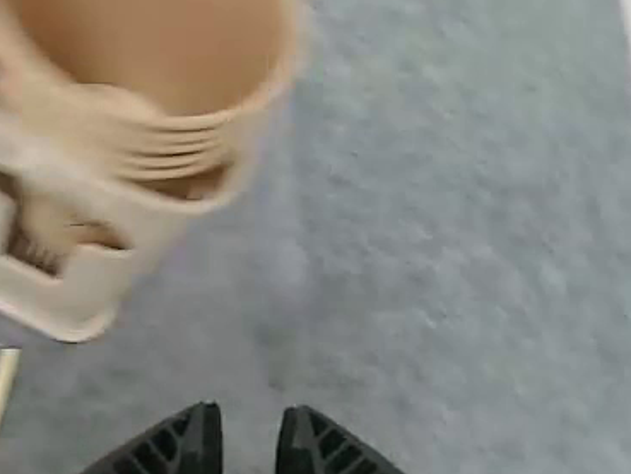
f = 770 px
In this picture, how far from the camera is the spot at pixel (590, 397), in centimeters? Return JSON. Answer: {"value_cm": 44.1}
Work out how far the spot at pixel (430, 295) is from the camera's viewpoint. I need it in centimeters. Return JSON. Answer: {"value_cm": 41.7}
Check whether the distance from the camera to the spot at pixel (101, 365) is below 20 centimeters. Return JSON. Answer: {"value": false}
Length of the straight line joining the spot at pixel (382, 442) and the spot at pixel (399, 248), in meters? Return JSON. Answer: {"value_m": 0.104}
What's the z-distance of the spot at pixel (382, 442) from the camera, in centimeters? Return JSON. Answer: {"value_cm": 37.2}
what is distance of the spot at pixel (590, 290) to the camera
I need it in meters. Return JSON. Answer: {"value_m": 0.470}
